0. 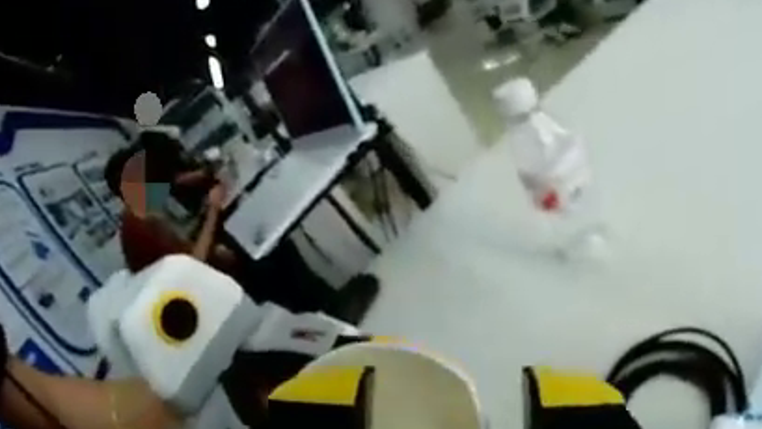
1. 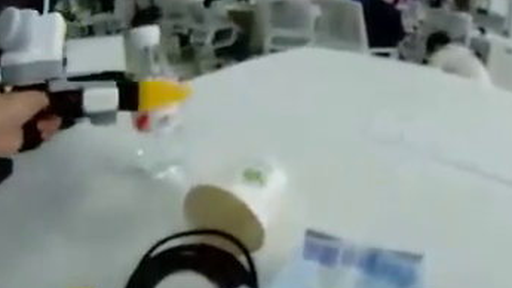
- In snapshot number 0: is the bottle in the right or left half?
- Right
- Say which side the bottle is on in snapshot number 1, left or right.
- Left
